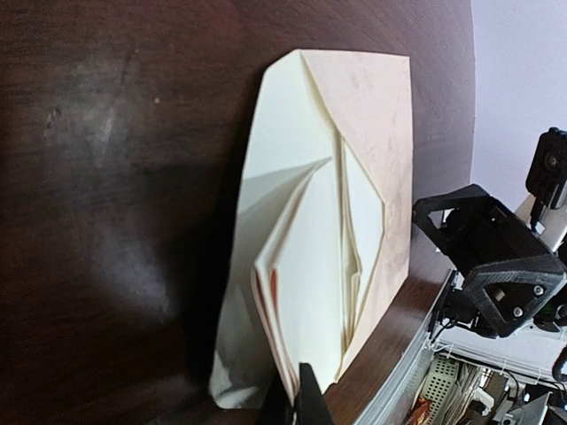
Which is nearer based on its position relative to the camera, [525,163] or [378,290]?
[378,290]

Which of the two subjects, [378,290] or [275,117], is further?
[378,290]

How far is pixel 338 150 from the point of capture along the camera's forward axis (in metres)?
0.108

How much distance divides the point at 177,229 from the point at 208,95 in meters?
0.031

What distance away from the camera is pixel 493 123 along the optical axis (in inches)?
21.84

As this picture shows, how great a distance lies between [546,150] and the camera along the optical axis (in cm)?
15.6

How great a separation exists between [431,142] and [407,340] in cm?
23.1

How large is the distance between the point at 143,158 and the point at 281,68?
0.047m

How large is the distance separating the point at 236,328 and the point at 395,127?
13.3cm

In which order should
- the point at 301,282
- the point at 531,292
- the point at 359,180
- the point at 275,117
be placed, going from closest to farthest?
the point at 275,117
the point at 301,282
the point at 359,180
the point at 531,292

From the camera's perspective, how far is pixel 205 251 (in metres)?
0.070

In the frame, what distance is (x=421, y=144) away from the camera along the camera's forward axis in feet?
0.659

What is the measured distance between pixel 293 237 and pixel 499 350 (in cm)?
85.2

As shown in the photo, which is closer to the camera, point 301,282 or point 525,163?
point 301,282

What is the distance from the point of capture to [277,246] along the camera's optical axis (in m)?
0.088

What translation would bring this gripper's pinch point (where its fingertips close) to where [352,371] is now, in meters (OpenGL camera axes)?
(0.039, -0.045, -0.083)

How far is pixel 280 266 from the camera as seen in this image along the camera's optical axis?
3.55 inches

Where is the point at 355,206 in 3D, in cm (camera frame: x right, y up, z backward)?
(2.8, 0.6, -12.7)

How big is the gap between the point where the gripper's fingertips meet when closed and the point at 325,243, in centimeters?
4.9

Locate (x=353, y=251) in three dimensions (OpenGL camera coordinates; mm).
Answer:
(28, -14, -132)

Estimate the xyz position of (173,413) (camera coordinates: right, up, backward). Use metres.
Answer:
(-0.034, -0.055, -0.068)

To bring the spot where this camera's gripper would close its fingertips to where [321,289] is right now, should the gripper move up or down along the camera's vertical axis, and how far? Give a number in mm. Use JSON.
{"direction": "up", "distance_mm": 27}

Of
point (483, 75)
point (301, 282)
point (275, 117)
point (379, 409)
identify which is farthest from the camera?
point (483, 75)

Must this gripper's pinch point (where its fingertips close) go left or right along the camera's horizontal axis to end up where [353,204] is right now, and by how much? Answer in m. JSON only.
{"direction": "right", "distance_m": 0.025}

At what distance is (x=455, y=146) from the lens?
0.344 metres

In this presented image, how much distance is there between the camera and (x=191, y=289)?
68 mm

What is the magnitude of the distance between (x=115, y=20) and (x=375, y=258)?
0.498ft
